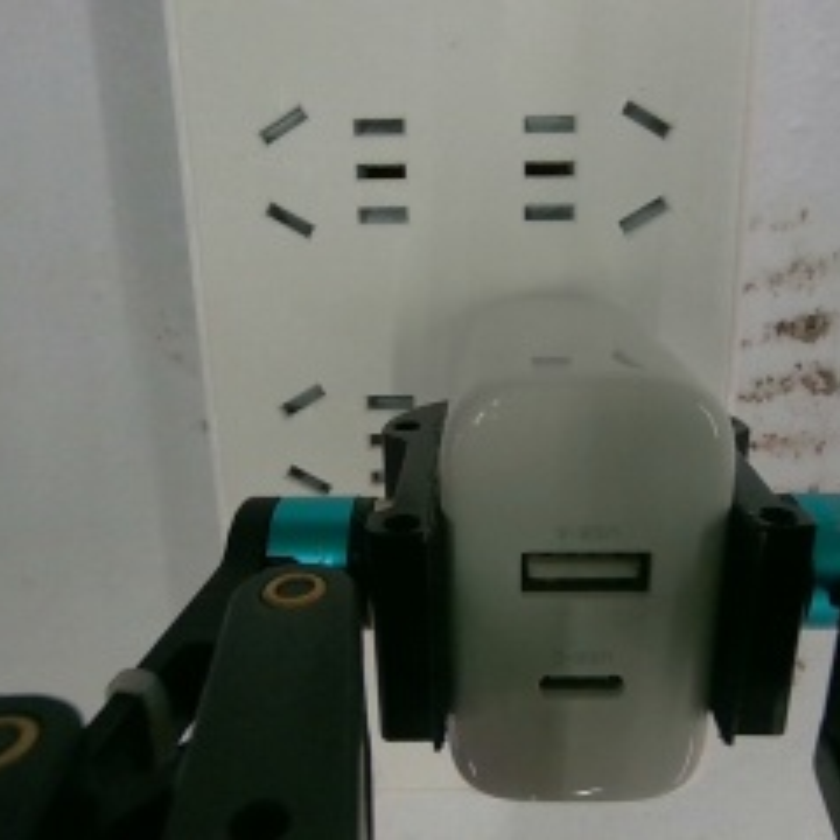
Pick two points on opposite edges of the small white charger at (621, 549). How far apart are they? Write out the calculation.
Physical span: about 2.9 cm
Endpoints: (453, 549), (722, 549)
Span in pixels = 722 - 453 = 269 px
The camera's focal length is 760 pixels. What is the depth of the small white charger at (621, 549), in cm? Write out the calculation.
Depth = focal length * physical span / span in pixels = 760 * 2.9 / 269 = 8.2 cm
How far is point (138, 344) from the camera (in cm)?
15.2
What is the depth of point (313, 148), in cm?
11.4
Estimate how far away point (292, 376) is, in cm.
12.3
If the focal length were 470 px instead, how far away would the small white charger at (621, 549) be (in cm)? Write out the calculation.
Depth = focal length * physical span / span in pixels = 470 * 2.9 / 269 = 5.1 cm
